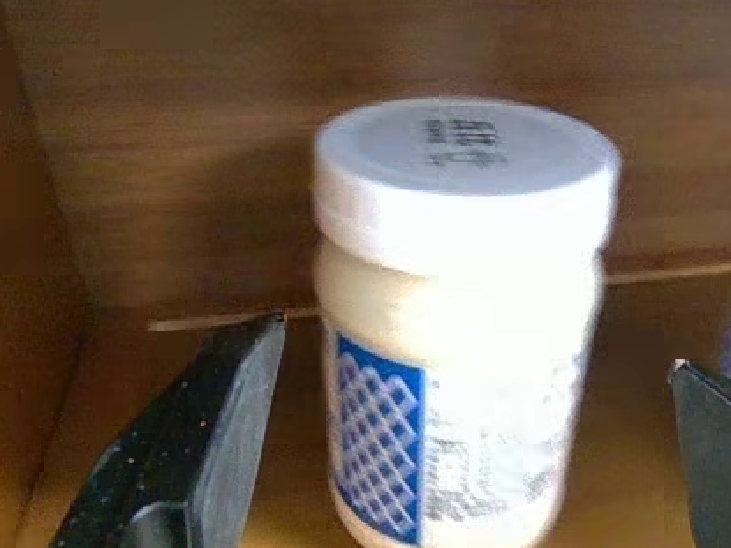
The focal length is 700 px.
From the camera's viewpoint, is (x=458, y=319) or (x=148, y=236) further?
(x=148, y=236)

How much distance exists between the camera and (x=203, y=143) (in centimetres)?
23.6

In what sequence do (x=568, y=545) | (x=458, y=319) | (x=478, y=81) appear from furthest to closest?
(x=478, y=81)
(x=568, y=545)
(x=458, y=319)

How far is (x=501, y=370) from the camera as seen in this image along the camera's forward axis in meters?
0.136

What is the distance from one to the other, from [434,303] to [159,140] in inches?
5.50

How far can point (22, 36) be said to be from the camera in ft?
0.702

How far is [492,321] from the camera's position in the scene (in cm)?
13.1

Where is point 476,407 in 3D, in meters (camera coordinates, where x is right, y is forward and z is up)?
(0.023, 0.140, -0.028)

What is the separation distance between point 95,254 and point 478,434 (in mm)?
167

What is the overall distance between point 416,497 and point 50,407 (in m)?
0.127

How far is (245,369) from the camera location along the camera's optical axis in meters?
0.091

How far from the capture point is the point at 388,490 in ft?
0.513

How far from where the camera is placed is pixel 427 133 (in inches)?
6.04

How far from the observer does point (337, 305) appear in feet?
0.477

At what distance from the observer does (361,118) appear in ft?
0.535

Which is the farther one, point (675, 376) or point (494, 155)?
point (494, 155)

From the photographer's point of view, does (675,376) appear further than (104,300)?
No

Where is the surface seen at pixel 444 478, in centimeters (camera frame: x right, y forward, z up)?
(1.7, 14.9, -4.5)

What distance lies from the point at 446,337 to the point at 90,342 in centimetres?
16.8

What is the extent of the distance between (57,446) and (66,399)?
0.070 ft

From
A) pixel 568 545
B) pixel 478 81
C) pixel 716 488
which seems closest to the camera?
pixel 716 488

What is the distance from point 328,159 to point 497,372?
5.4cm

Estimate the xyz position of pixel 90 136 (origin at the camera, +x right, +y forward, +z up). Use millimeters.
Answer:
(-87, 232, 44)
